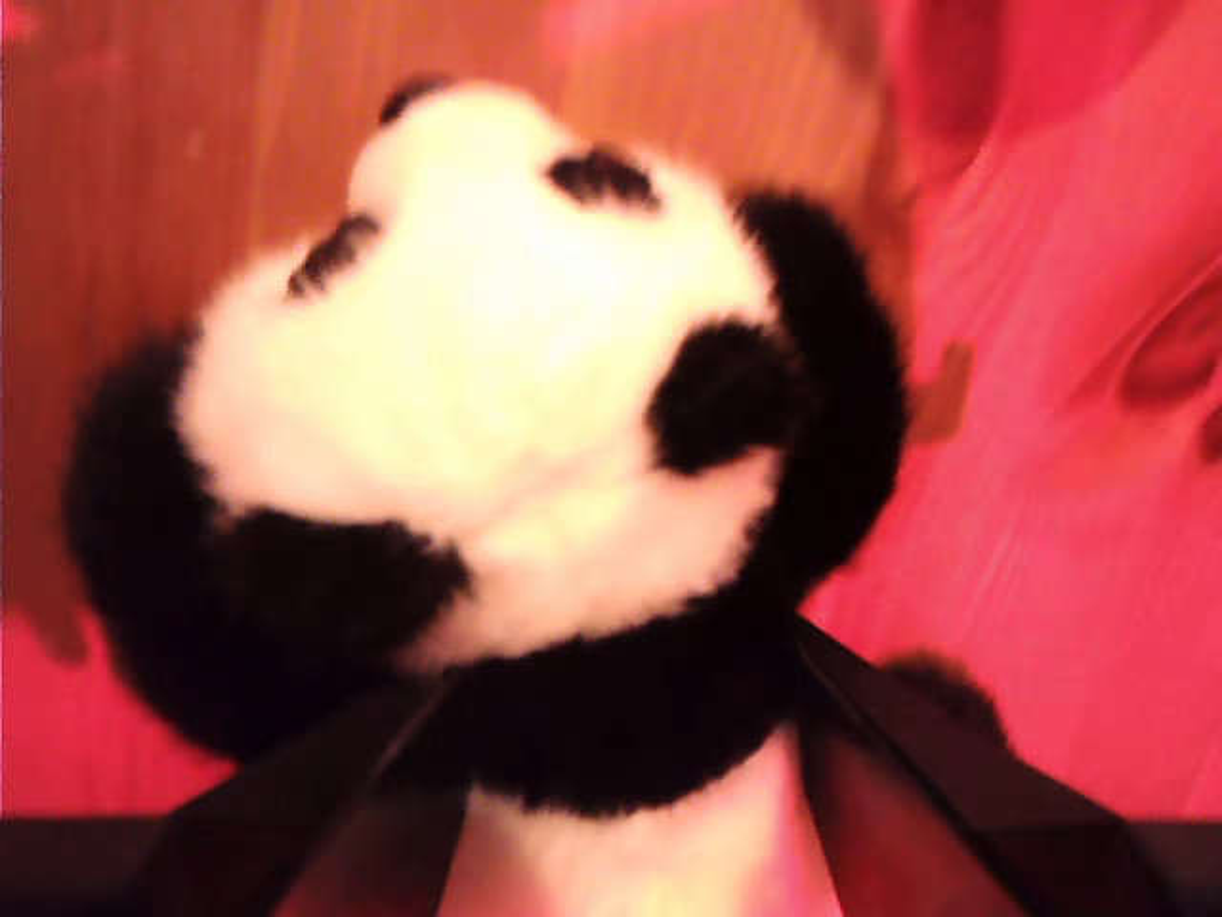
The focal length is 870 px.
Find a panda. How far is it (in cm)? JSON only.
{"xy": [518, 383], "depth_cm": 9.3}
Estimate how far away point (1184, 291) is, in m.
0.19
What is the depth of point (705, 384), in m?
0.10
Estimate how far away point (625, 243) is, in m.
0.10
